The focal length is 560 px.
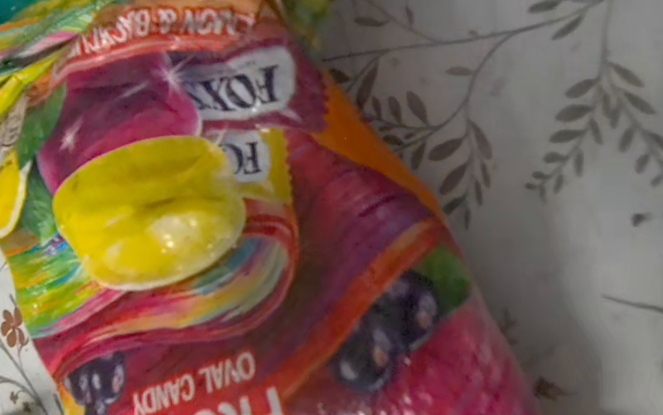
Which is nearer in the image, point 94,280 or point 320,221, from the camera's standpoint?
point 320,221

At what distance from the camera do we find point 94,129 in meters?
0.128

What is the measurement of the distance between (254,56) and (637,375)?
9.8cm

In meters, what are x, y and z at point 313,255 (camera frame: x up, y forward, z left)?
(-0.008, 0.109, 0.003)

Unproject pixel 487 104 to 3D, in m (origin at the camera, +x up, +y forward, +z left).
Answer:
(0.022, 0.120, -0.035)

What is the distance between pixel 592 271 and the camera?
11.3cm

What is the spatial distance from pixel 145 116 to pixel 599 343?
0.107 m

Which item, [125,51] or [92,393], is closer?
[125,51]

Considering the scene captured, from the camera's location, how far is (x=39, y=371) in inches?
7.94

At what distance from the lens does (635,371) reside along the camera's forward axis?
0.367 feet

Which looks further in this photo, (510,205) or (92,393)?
(92,393)

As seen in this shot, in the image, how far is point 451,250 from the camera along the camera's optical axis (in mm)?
104

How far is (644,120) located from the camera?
105 millimetres

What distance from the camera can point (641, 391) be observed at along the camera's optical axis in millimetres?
112

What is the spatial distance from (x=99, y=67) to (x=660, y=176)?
12.0 centimetres

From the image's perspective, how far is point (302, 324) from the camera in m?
0.112

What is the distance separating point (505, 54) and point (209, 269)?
3.03 inches

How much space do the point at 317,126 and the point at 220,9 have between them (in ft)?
0.099

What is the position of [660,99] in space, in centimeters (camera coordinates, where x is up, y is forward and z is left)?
(2.0, 10.3, -6.5)

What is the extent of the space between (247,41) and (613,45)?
0.073 meters

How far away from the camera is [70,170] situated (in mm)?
132
